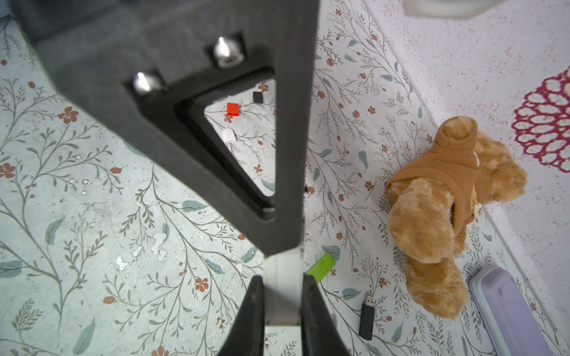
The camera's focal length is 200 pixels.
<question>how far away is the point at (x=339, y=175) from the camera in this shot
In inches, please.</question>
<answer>13</answer>
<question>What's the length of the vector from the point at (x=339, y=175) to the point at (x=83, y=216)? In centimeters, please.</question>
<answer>34</answer>
